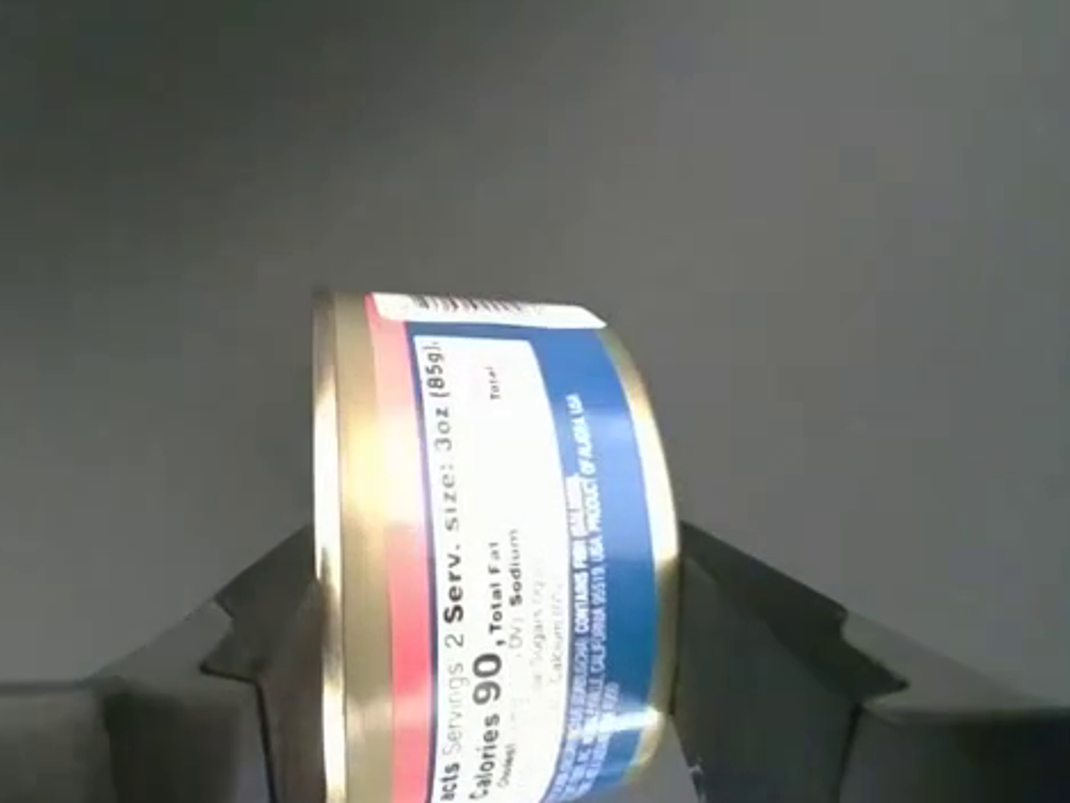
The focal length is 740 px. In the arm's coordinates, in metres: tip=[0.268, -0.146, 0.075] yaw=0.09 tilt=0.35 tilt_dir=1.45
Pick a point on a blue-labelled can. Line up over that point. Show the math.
Blue-labelled can: at (484, 560)
Where the gripper would land: (511, 540)
Error right in the picture ≈ -0.008 m
Error up in the picture ≈ 0.003 m
Picture right, in the arm's axes = (cos(yaw), sin(yaw)) = (cos(0.09), sin(0.09)) = (0.996, 0.090)
Picture up, in the arm's axes = (-sin(yaw), cos(yaw)) = (-0.090, 0.996)
Move = error right × picture right + error up × picture up = -0.008 × (0.996, 0.090) + 0.003 × (-0.090, 0.996) = (-0.008, 0.002) m
New position = tip + move = (0.268, -0.146) + (-0.008, 0.002) = (0.260, -0.144) m
Distance to move = √((-0.008)² + 0.002²) = 0.008 m
Already lined up (within 0.02 m)? 0.008 < 0.02, so yes
